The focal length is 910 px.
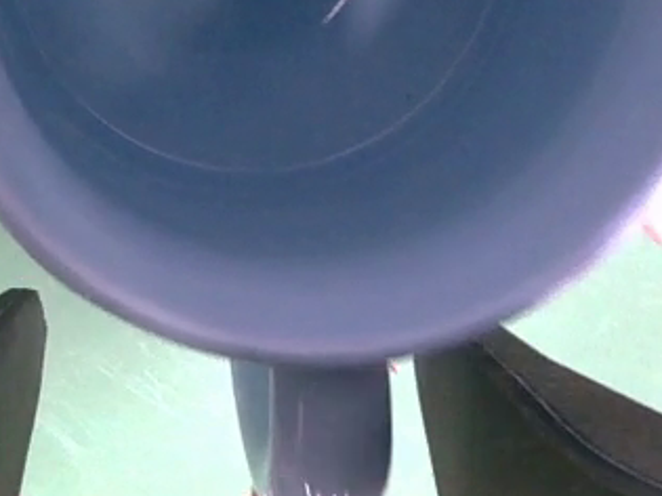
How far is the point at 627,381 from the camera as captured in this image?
0.729 ft

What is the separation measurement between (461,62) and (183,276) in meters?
0.074

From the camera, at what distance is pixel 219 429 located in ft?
0.678

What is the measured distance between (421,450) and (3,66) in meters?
0.152

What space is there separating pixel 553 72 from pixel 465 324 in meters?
0.040

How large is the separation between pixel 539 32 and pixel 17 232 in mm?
81

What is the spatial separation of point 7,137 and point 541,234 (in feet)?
0.203

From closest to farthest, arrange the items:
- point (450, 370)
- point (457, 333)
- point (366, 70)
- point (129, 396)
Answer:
1. point (457, 333)
2. point (450, 370)
3. point (366, 70)
4. point (129, 396)

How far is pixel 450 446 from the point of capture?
12.8 centimetres

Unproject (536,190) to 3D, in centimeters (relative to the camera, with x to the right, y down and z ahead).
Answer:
(2.5, -0.7, 11.4)

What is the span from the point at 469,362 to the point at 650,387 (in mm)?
123

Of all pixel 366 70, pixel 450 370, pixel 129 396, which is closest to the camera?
pixel 450 370

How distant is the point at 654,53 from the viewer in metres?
0.106

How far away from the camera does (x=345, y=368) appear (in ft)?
0.383

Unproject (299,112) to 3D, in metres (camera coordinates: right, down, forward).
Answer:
(-0.006, -0.026, 0.171)

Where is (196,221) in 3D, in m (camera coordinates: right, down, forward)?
(-0.018, -0.004, 0.118)

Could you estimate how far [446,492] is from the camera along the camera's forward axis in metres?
0.132

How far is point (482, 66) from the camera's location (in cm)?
14.8

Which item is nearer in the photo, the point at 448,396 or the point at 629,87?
the point at 629,87

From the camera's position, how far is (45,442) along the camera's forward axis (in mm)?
200

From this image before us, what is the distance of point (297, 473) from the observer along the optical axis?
0.122 m

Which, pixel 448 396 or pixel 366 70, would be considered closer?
pixel 448 396

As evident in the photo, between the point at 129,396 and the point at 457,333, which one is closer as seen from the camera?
the point at 457,333
